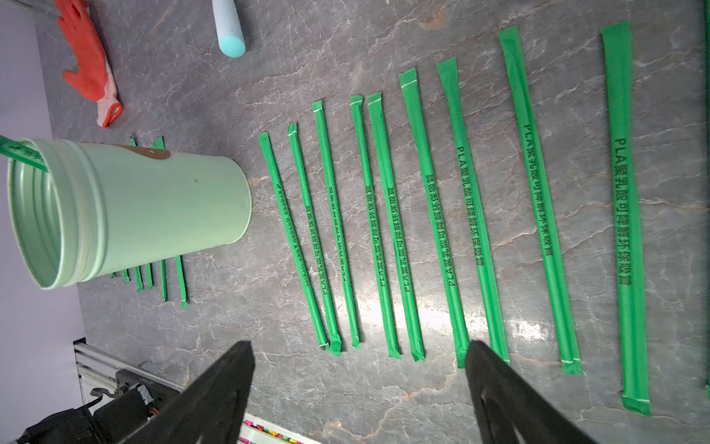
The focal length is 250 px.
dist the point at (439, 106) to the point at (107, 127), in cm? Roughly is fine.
Around 55 cm.
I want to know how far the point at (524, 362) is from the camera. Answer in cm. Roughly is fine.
Around 20 cm.
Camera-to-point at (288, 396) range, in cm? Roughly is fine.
Around 31 cm.
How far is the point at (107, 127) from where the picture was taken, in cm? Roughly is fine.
Around 43 cm.
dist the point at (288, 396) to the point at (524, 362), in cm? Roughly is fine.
Around 26 cm.
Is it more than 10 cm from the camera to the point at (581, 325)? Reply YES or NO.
YES.
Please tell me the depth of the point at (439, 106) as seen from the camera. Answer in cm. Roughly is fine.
Around 20 cm.
